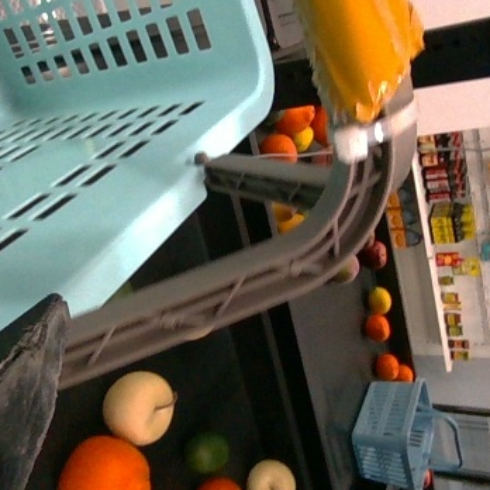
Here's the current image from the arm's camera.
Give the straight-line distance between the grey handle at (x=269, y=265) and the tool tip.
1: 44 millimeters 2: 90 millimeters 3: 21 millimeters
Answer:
1: 44 millimeters
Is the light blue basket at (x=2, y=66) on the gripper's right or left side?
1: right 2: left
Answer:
2: left
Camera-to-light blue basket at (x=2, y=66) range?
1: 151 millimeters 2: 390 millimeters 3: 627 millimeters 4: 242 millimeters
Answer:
2: 390 millimeters
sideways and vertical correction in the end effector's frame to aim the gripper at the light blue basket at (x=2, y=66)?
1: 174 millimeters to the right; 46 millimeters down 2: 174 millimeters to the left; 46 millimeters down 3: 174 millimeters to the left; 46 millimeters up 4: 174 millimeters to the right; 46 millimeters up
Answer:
2: 174 millimeters to the left; 46 millimeters down
